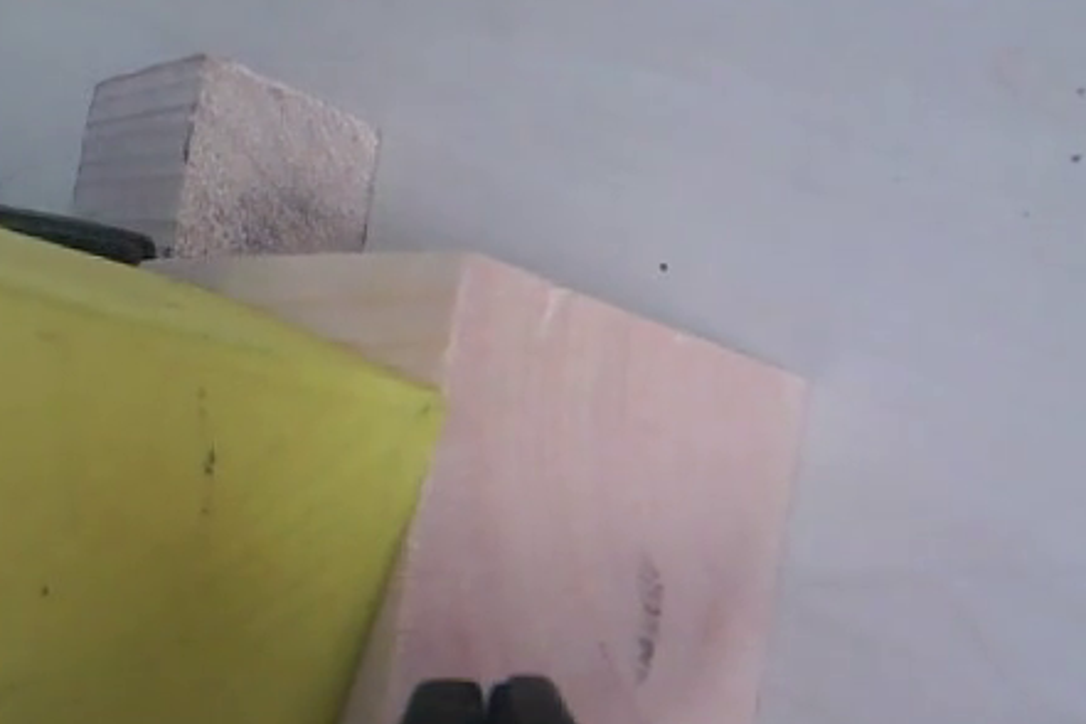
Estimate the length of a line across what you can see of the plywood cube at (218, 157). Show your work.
True size: about 6.8 cm
Edges: (82, 146), (374, 170)
Size in the image = sqrt((374 - 82)^2 + (170 - 146)^2) = 293 px
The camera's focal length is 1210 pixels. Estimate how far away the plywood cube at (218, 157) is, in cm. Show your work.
Distance = focal length * true size / size in the image = 1210 * 6.8 / 293 = 28.1 cm
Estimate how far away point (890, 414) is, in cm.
18.8
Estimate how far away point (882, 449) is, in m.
0.188
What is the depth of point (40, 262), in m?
0.125
